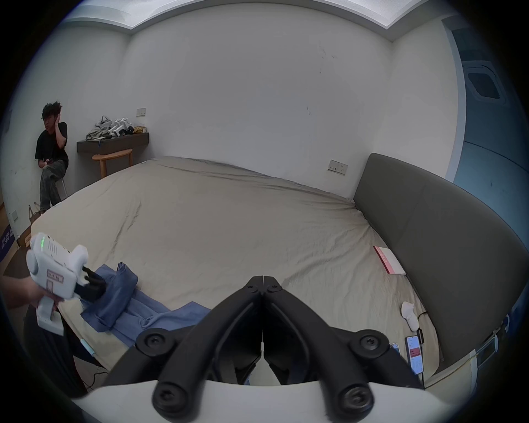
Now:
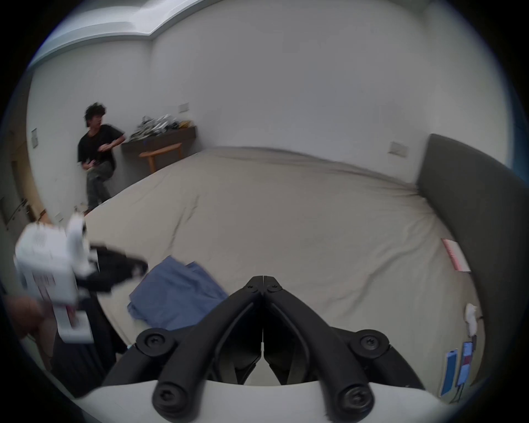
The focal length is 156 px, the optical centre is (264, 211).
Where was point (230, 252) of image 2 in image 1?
[163, 257]
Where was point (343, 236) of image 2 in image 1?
[267, 245]
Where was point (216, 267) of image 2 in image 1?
[151, 270]
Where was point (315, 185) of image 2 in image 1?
[249, 199]
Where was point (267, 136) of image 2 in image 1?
[213, 149]
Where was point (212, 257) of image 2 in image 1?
[148, 260]
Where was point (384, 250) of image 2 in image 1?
[306, 258]
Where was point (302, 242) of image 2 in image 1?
[228, 249]
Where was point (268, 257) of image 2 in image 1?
[195, 262]
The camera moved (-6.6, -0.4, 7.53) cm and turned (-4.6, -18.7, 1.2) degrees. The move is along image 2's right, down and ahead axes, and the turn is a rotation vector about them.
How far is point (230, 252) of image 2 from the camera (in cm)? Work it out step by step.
In image 1: (163, 257)
Lens distortion: too large to triangulate
Depth: about 42.3 cm
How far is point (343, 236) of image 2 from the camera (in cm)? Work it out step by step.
In image 1: (267, 245)
Lens distortion: too large to triangulate
Depth: about 47.9 cm
